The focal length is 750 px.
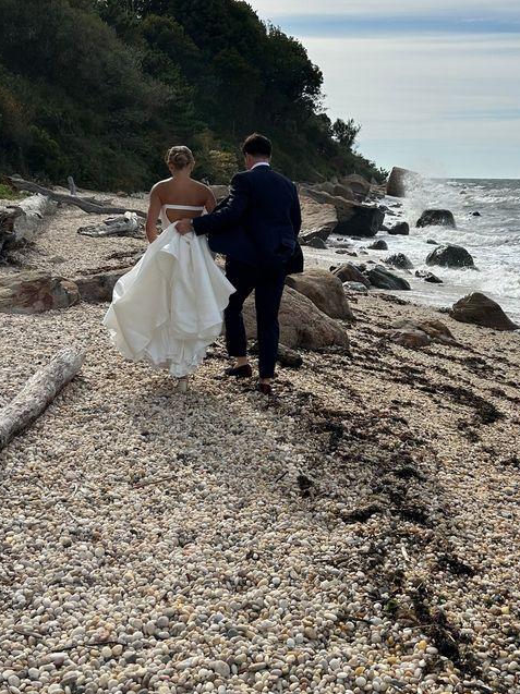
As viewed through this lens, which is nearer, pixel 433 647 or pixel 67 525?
pixel 433 647

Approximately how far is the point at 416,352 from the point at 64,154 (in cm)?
2161

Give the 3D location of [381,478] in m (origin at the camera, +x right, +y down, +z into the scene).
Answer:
(0.97, 1.05, 6.10)

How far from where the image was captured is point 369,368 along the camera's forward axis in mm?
9585

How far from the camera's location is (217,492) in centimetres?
558

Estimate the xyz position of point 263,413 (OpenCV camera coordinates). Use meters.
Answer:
(0.04, 0.61, 7.05)

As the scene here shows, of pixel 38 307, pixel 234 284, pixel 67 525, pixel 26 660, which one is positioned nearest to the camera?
pixel 26 660

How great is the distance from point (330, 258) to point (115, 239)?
25.9 feet

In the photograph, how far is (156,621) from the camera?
4.16 meters

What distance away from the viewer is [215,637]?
4085 millimetres

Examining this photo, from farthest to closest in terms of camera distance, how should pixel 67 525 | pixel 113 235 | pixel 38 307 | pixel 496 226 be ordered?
pixel 496 226 → pixel 113 235 → pixel 38 307 → pixel 67 525

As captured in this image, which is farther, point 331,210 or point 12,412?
point 331,210

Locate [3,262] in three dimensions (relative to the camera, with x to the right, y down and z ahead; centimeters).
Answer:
(-455, -153, 1358)

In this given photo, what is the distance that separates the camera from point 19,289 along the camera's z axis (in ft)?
33.5

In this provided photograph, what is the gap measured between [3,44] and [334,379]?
29.2 meters

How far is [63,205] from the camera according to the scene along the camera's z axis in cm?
2312

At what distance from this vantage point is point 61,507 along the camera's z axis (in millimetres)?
5172

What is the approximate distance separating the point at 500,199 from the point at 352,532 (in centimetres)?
6803

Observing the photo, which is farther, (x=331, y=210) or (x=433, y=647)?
(x=331, y=210)

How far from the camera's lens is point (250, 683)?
384 cm

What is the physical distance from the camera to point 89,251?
51.6 feet

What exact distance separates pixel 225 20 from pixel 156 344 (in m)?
51.4

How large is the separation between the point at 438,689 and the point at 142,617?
5.18 feet
